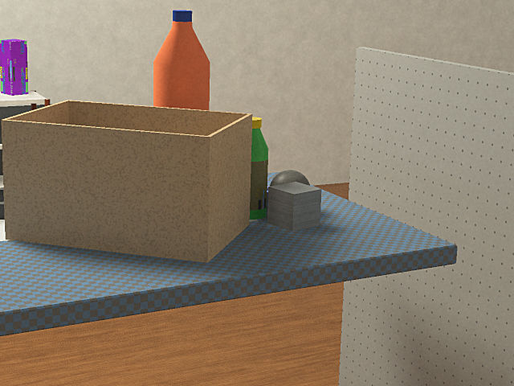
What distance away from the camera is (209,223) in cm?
129.7

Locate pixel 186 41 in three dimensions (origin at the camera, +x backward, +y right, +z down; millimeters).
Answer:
(-1498, -107, -231)

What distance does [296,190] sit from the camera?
147.3cm

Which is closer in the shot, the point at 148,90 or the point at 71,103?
the point at 71,103

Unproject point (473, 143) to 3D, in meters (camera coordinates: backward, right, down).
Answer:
(-1.622, 0.357, -0.082)

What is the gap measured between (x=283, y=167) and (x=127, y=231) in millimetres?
4230

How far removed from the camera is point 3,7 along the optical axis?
4681 millimetres

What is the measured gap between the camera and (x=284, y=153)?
217.39 inches

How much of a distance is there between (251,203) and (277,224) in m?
0.057

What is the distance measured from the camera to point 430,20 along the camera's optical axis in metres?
5.735

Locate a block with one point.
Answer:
[294, 206]

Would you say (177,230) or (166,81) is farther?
(166,81)

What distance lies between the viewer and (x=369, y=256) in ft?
4.447

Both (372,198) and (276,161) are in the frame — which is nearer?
(372,198)

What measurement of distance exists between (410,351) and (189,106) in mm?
661

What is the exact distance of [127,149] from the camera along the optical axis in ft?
4.269

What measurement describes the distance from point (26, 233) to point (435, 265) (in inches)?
22.89

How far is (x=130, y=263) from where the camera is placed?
129.8cm
